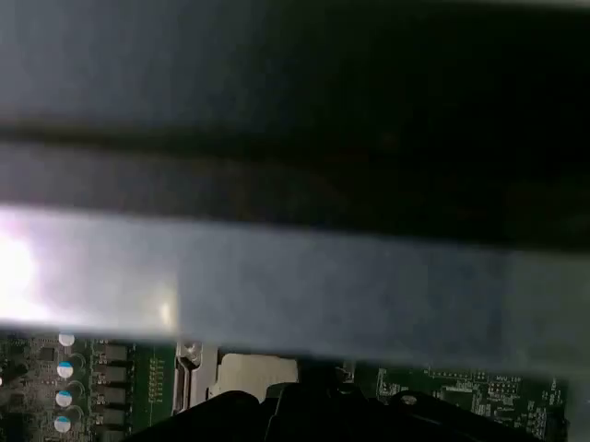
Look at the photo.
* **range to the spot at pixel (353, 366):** 174 mm
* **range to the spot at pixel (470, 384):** 173 mm
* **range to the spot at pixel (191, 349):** 169 mm
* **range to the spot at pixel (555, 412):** 173 mm
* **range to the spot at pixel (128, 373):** 174 mm
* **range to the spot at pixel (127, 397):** 174 mm
